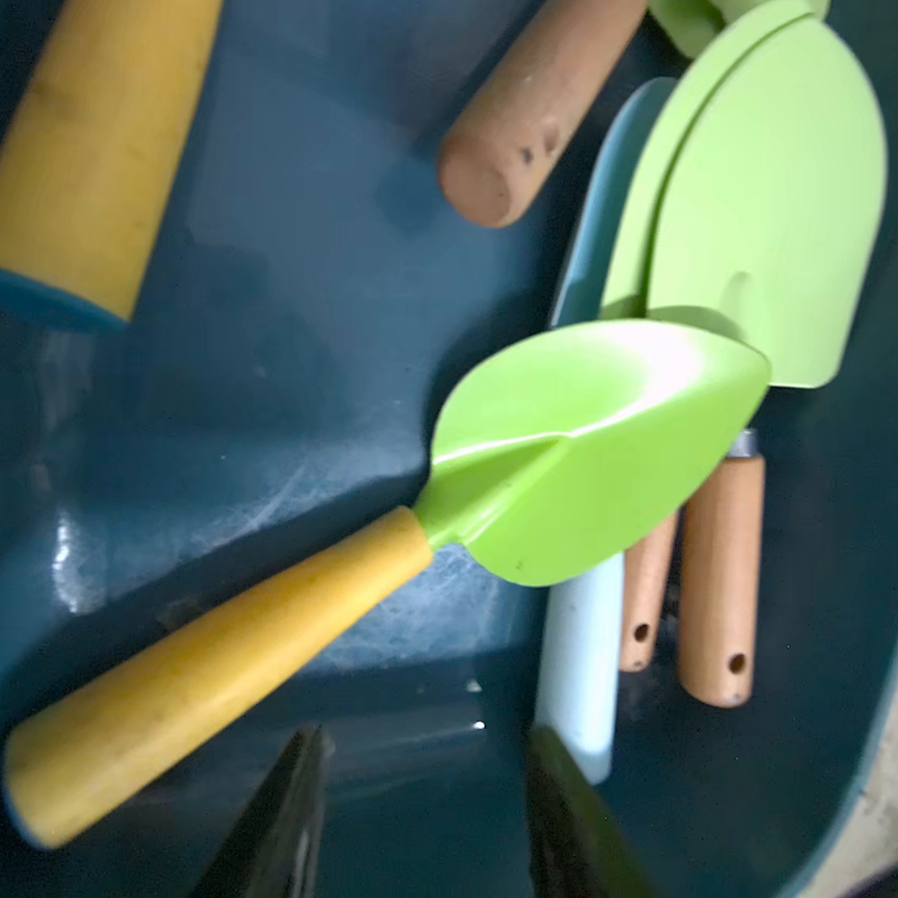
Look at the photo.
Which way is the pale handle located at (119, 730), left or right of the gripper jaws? Easy: left.
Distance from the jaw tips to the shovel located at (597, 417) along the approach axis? 7.7 cm ahead.
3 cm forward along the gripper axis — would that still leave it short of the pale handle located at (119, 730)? no
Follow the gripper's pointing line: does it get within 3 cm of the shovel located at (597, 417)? no
